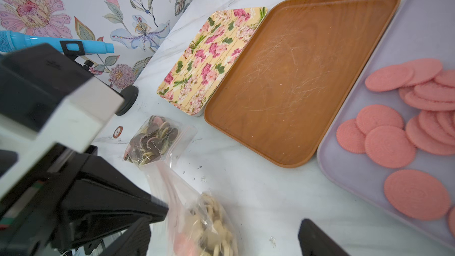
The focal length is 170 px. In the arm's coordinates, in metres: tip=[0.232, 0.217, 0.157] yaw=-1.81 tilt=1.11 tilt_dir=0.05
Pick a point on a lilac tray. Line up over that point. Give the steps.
Lilac tray: pixel (360, 176)
Going straight down, the gripper lands at: (283, 242)
Gap right in the picture ~ 0.095 m
Gap up in the picture ~ 0.058 m
Picture right, in the arm's axes = (cos(yaw), sin(yaw)) = (cos(-1.81), sin(-1.81)) = (-0.237, -0.972)
Picture up, in the arm's axes = (-sin(yaw), cos(yaw)) = (0.972, -0.237)
Move = gap right * picture right + gap up * picture up = 0.095 * (-0.237, -0.972) + 0.058 * (0.972, -0.237) = (0.034, -0.106) m
Target = tip + move = (0.232, 0.217) + (0.034, -0.106) = (0.266, 0.111) m
Distance to move = sqrt(0.034**2 + (-0.106)**2) = 0.111 m
Lined up before the move (within 0.02 m)? 0.111 >= 0.02, so no
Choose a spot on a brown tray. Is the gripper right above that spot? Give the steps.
Brown tray: pixel (274, 105)
Going straight down, the gripper lands at: (283, 242)
Gap right in the picture ~ 0.019 m, after correcting for the viewing angle (in raw pixels, the point is left of the landing spot)
Gap up in the picture ~ 0.184 m
Picture right, in the arm's axes = (cos(yaw), sin(yaw)) = (cos(-1.81), sin(-1.81)) = (-0.237, -0.972)
Picture up, in the arm's axes = (-sin(yaw), cos(yaw)) = (0.972, -0.237)
Move = gap right * picture right + gap up * picture up = 0.019 * (-0.237, -0.972) + 0.184 * (0.972, -0.237) = (0.174, -0.062) m
Target = tip + move = (0.232, 0.217) + (0.174, -0.062) = (0.406, 0.155) m
Distance to move = sqrt(0.174**2 + (-0.062)**2) = 0.185 m
Lined up (within 0.02 m)? 0.185 >= 0.02, so no
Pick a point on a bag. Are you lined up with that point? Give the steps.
Bag: pixel (161, 140)
Going straight down, the gripper lands at: (283, 242)
Gap right in the picture ~ -0.219 m
Gap up in the picture ~ 0.176 m
Picture right, in the arm's axes = (cos(yaw), sin(yaw)) = (cos(-1.81), sin(-1.81)) = (-0.237, -0.972)
Picture up, in the arm's axes = (-sin(yaw), cos(yaw)) = (0.972, -0.237)
Move = gap right * picture right + gap up * picture up = -0.219 * (-0.237, -0.972) + 0.176 * (0.972, -0.237) = (0.223, 0.171) m
Target = tip + move = (0.232, 0.217) + (0.223, 0.171) = (0.455, 0.388) m
Distance to move = sqrt(0.223**2 + 0.171**2) = 0.281 m
Lined up (within 0.02 m)? 0.281 >= 0.02, so no
